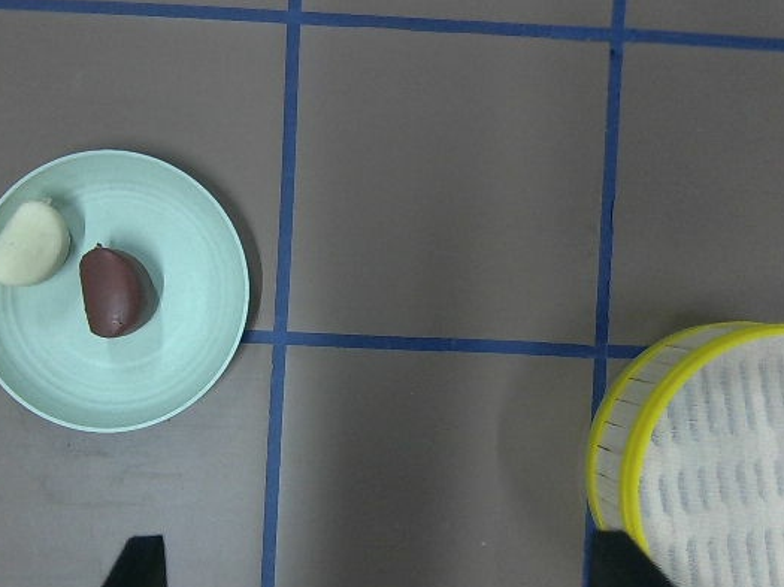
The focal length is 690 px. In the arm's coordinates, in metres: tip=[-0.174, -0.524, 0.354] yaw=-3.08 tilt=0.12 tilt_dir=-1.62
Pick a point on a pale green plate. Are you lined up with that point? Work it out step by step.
Pale green plate: pixel (130, 202)
Going straight down, the gripper lands at: (330, 384)
Gap right in the image ~ -0.148 m
Gap up in the image ~ 0.137 m
Image right, in the arm's axes = (cos(yaw), sin(yaw)) = (cos(-3.08), sin(-3.08)) = (-0.998, -0.062)
Image up, in the arm's axes = (-sin(yaw), cos(yaw)) = (0.062, -0.998)
Move = gap right * image right + gap up * image up = -0.148 * (-0.998, -0.062) + 0.137 * (0.062, -0.998) = (0.156, -0.128) m
Goal = tip + move = (-0.174, -0.524) + (0.156, -0.128) = (-0.018, -0.652) m
Length of the move = sqrt(0.156**2 + (-0.128)**2) = 0.202 m
Lined up (within 0.02 m)? 0.202 >= 0.02, so no
